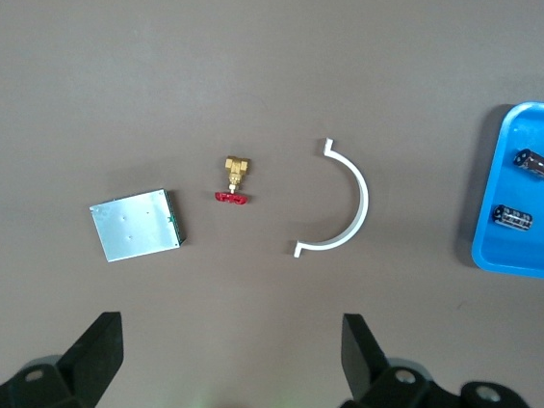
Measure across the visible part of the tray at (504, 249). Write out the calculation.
Real size ≈ 26.0 cm
Edges: (516, 106), (516, 274)
Size in pixels = 274 − 106 = 168 px
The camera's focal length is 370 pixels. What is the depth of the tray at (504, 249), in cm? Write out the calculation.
Distance = focal length × real size ÷ size in pixels = 370 × 26.0 ÷ 168 = 57.3 cm
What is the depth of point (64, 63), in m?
0.60
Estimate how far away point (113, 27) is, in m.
0.58
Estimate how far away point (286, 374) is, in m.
0.68
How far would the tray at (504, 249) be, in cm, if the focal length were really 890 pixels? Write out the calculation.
Distance = focal length × real size ÷ size in pixels = 890 × 26.0 ÷ 168 = 137.7 cm
